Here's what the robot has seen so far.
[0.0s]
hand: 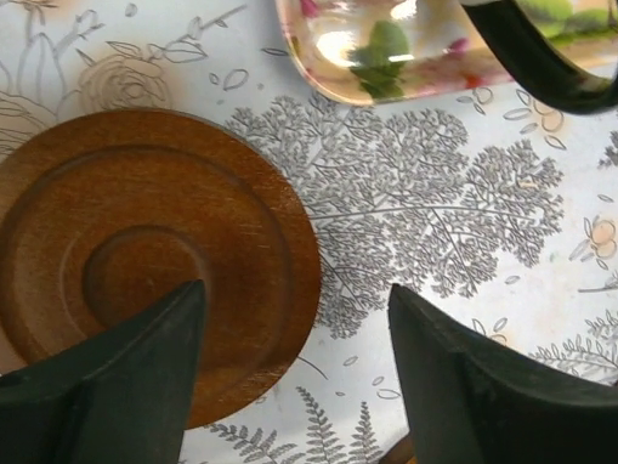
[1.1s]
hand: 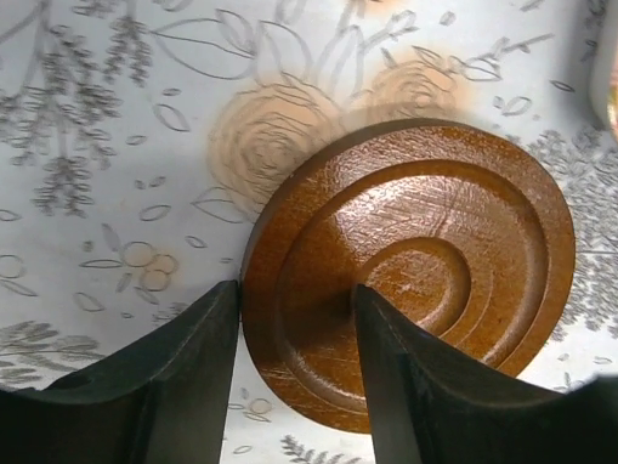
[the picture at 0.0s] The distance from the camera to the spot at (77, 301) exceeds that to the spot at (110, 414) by 7.1 cm.
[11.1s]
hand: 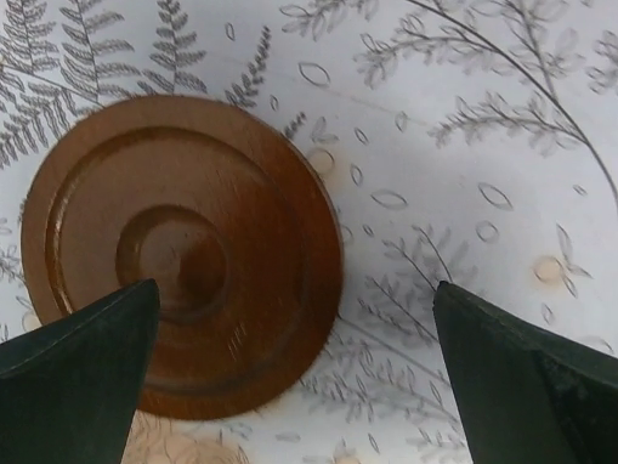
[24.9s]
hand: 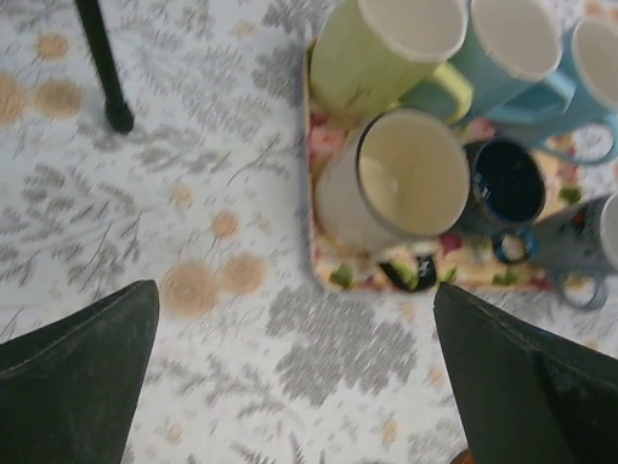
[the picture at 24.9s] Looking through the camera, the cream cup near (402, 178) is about 38.9 cm away.
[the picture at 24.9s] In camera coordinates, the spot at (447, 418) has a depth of 39.0 cm.
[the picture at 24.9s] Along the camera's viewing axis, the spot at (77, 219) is 31.4 cm out.
